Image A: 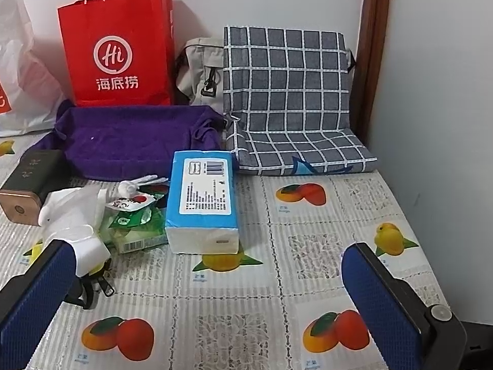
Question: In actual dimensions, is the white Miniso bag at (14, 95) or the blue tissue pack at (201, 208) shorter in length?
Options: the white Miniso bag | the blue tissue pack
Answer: the blue tissue pack

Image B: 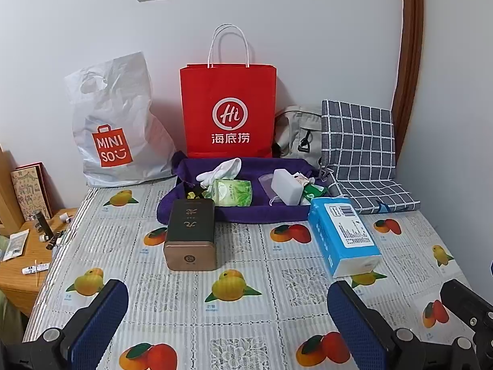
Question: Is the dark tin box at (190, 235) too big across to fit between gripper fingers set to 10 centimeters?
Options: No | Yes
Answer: No

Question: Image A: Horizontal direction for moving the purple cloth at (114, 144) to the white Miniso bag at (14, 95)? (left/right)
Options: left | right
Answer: left

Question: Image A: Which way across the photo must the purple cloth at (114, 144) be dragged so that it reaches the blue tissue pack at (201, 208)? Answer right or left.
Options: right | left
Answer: right

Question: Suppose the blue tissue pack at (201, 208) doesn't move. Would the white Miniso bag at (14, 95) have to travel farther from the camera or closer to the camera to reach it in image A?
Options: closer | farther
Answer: closer

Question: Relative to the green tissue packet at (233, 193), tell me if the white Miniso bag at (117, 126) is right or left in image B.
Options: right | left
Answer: left

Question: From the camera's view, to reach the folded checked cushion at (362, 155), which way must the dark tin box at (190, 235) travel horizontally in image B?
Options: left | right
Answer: right

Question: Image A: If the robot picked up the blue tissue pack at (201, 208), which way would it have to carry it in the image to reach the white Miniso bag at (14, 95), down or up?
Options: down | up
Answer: up

